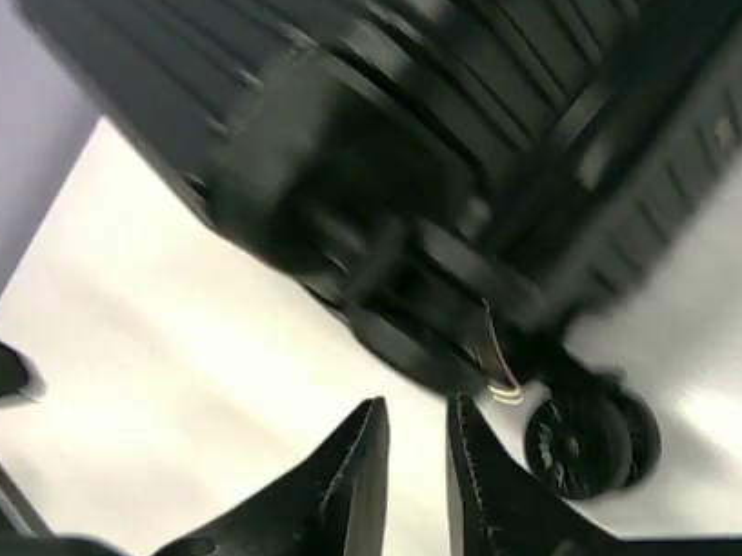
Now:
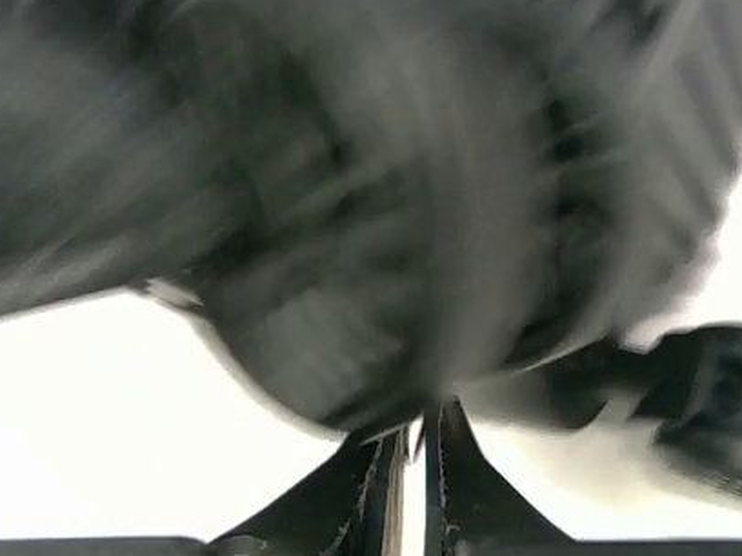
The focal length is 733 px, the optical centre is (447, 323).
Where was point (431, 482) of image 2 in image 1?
on the gripper
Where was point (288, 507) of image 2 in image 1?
on the gripper
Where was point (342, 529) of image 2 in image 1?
on the gripper
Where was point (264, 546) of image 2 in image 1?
on the gripper
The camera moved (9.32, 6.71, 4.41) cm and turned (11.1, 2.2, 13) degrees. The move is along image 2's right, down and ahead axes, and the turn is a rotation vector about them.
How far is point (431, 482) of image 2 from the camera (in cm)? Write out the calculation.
Same point in image 1: it moves with the camera, so can't triangulate
Depth: about 10.3 cm
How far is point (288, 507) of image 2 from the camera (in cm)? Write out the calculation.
Same point in image 1: it moves with the camera, so can't triangulate
Depth: about 9.0 cm
